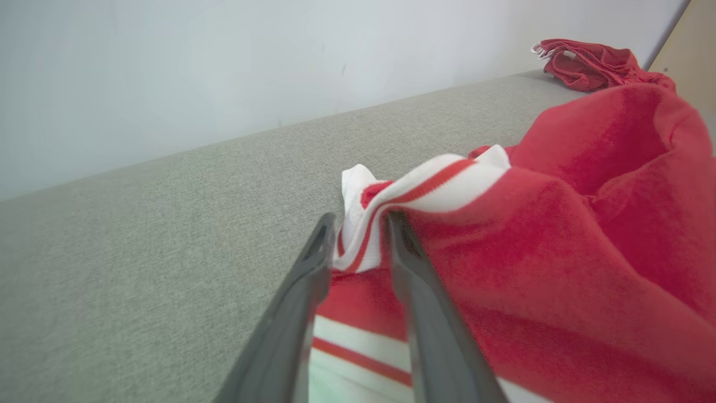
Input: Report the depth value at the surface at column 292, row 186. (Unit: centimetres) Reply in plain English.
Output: Measured from the camera, the surface at column 292, row 186 is 20.5 cm away.
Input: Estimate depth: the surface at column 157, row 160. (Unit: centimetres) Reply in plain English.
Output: The surface at column 157, row 160 is at a depth of 25.2 cm.
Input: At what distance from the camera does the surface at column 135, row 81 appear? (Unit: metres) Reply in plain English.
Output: The surface at column 135, row 81 appears at a camera distance of 0.314 m.
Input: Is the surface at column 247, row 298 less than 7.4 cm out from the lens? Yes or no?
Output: no
